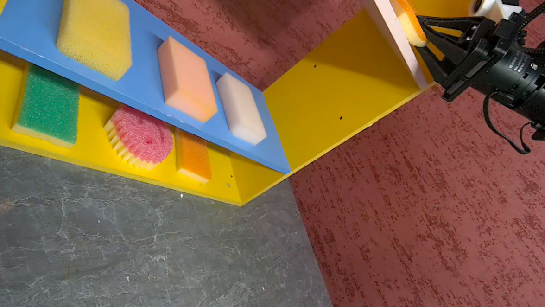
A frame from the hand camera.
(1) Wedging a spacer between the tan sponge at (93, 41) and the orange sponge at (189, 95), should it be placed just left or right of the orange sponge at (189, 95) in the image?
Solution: left
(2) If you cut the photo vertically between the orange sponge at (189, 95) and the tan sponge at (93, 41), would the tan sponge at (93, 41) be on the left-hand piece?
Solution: yes
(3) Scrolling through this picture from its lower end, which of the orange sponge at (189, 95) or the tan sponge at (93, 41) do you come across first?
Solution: the orange sponge
